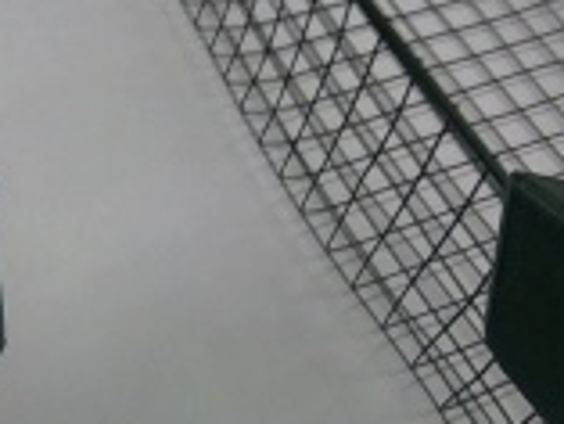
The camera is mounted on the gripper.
> Compute the norm of the vector from point (558, 386) to point (231, 361). In millimeters, please. Use a full sentence.
The estimated distance from point (231, 361) to point (558, 386) is 115 mm.
> What's the distance from my viewpoint to point (450, 195) in millimeters? Use a full sentence.
Point (450, 195) is at a depth of 240 mm.
> Does point (317, 267) appear deeper in the image than point (335, 95)?
No.
> farther from camera: point (145, 418) or point (558, 386)? Use a full sentence.
When point (145, 418) and point (558, 386) are compared by camera distance, the farther is point (145, 418).
> how far away is point (440, 264) from the camera in this shot
In millimeters, please. Use a full sentence.
From the viewpoint of this photo, point (440, 264) is 224 mm away.
> Estimate the camera's range to point (231, 361). In millimeters, please. Use a full sentence.
The distance between the lens and point (231, 361) is 199 mm.
> what is distance between point (450, 195) and point (440, 264)
In millimeters, please. Use a full sentence.
The real-world distance between point (450, 195) and point (440, 264) is approximately 25 mm.
